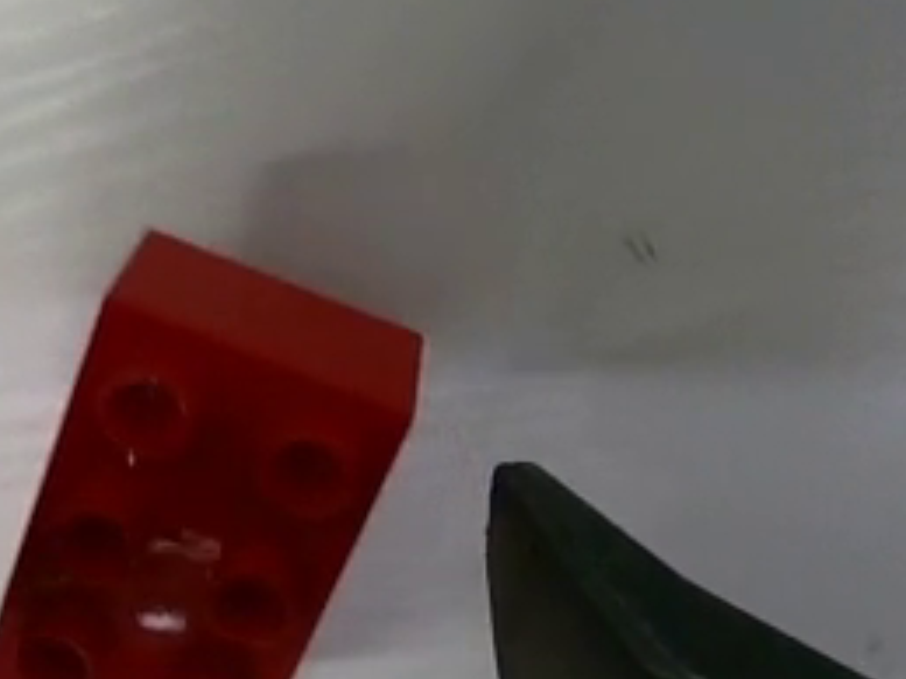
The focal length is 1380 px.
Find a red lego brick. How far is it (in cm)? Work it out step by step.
Pixel: (236, 418)
Edges: (39, 500), (319, 608)
Apparent size = √((319 - 39)² + (608 - 500)²) = 300 px
Physical size ≈ 2.9 cm
Depth = focal length × physical size / apparent size = 1380 × 2.9 / 300 = 13.3 cm
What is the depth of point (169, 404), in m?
0.12
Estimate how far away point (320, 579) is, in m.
0.13
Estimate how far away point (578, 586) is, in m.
0.10
